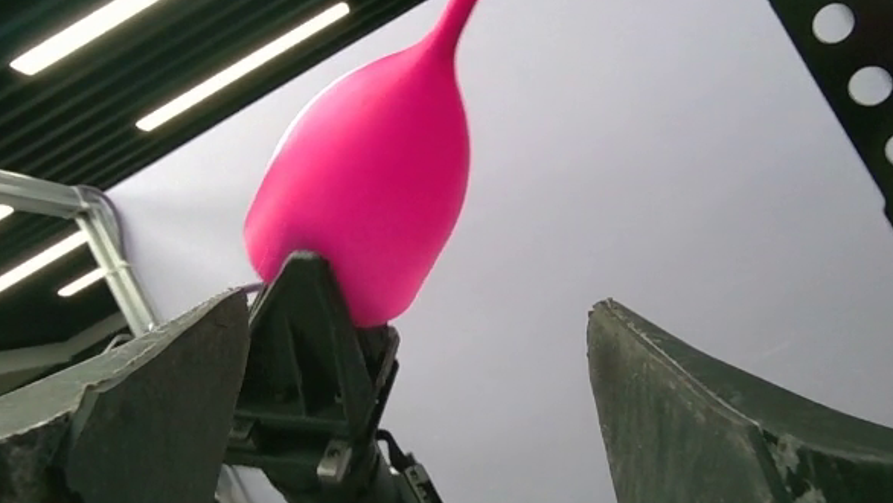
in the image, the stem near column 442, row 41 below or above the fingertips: above
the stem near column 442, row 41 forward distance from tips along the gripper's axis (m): 0.11
